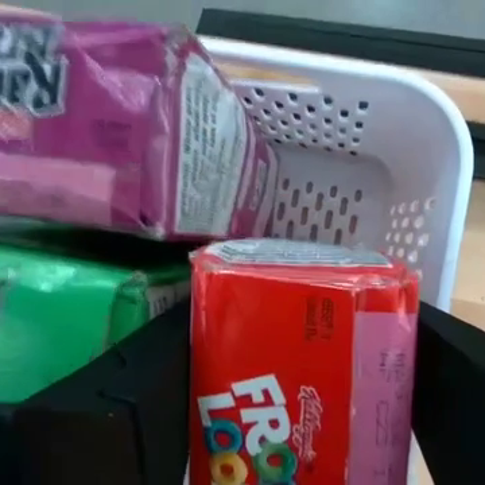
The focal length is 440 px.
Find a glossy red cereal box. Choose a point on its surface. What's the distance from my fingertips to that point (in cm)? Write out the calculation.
Where the fingertips would meet: pixel (307, 316), depth ≈ 10.9 cm
Glossy red cereal box: pixel (301, 357), depth ≈ 7.4 cm
Ahead = object depth − fingertip depth = 7.4 − 10.9 = -3.5 cm
Right of the fingertips ≈ -0.4 cm
Down from the fingertips ≈ 0.1 cm
Distance = √(ahead² + right² + down²) = √((-3.5)² + (-0.4)² + 0.1²) = 3.5 cm
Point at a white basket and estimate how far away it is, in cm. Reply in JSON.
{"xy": [400, 148], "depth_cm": 16.3}
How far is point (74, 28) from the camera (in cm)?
7.9
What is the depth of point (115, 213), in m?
0.078
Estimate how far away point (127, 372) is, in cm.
6.7
